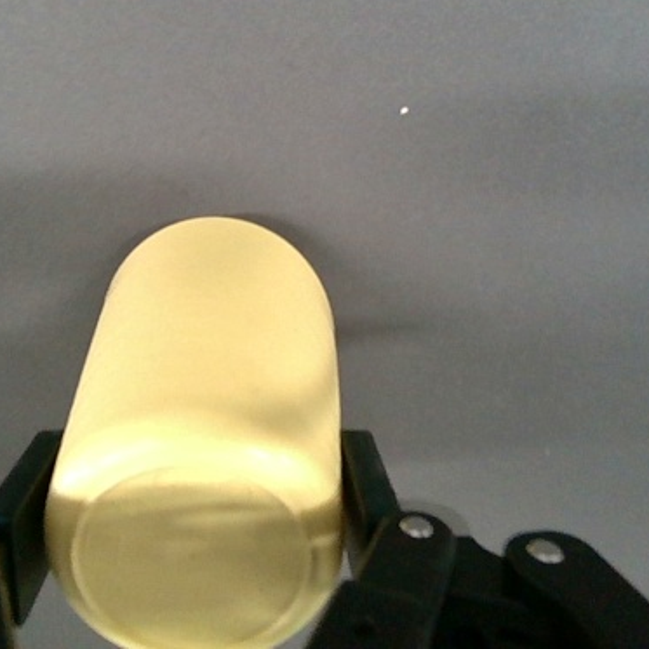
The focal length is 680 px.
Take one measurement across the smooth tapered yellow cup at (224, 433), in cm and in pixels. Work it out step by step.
Physical size ≈ 5.5 cm
Edge pixels: (65, 433), (338, 433)
Size in pixels = 338 − 65 = 273 px
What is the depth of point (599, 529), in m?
0.24
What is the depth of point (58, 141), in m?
0.20
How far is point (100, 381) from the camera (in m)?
0.14
